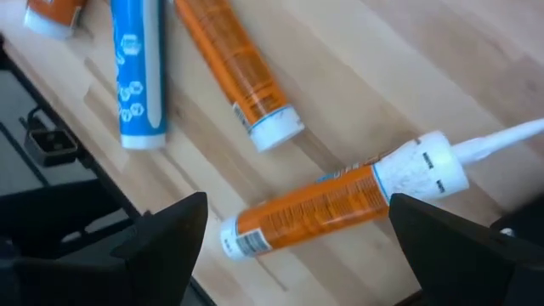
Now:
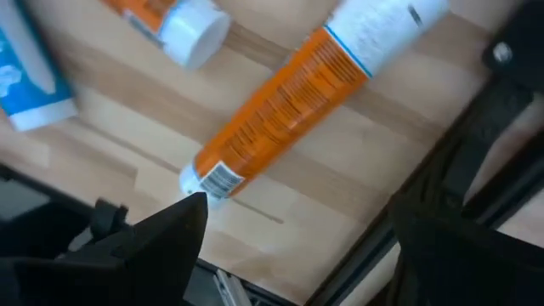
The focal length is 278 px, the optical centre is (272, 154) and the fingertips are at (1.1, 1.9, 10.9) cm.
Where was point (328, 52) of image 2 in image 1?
[369, 186]
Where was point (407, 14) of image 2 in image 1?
[434, 183]
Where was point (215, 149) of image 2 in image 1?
[258, 217]
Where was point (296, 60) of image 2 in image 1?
[343, 180]
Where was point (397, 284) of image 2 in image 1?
out of view
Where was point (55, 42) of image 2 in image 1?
[172, 92]
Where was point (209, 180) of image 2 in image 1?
[244, 238]
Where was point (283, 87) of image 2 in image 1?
[327, 196]
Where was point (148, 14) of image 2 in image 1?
[250, 112]
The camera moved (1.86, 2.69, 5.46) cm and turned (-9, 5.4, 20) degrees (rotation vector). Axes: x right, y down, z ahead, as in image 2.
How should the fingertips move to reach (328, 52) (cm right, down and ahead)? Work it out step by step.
Same point in image 1: (369, 186)
Lens distortion: small
With the camera's turn undone = (369, 186) rotated by (9, -5.4, -20) degrees = (339, 113)
Disparity in y = 113 - 52 = 61 px
Pixels from centre = 113 - 154 = -41 px
Depth = (focal length × move down - pixels from centre × move ahead) / disparity = (278 × 2.69 - (-41) × 5.46) / 61 = (747.82 - (-223.86)) / 61 = 971.68 / 61 = 15.9 cm
Right of the camera = (x - centre x) × depth / focal length = (328 - 272) × 15.9 / 278 = 3.2 cm
Down from the camera = (y - centre y) × depth / focal length = (52 - 154) × 15.9 / 278 = -5.8 cm
From the fingertips = (right, down, depth) - fingertips = (3.2, -5.8, 15.9) - (1.1, 1.9, 10.9) = (2.1, -7.7, 5.0) cm
Would closing now pinch that exact spot? no
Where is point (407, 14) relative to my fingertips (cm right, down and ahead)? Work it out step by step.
Same point in image 1: (434, 183)
Lens distortion: small
With the camera's turn undone = (434, 183) rotated by (9, -5.4, -20) degrees = (395, 89)
Disparity in y = 89 - 14 = 75 px
Pixels from centre = 89 - 154 = -65 px
Depth = (focal length × move down - pixels from centre × move ahead) / disparity = (278 × 2.69 - (-65) × 5.46) / 75 = (747.82 - (-354.9)) / 75 = 1102.72 / 75 = 14.7 cm
Right of the camera = (x - centre x) × depth / focal length = (407 - 272) × 14.7 / 278 = 7.1 cm
Down from the camera = (y - centre y) × depth / focal length = (14 - 154) × 14.7 / 278 = -7.4 cm
From the fingertips = (right, down, depth) - fingertips = (7.1, -7.4, 14.7) - (1.1, 1.9, 10.9) = (6.0, -9.3, 3.8) cm
Would closing now pinch that exact spot? no
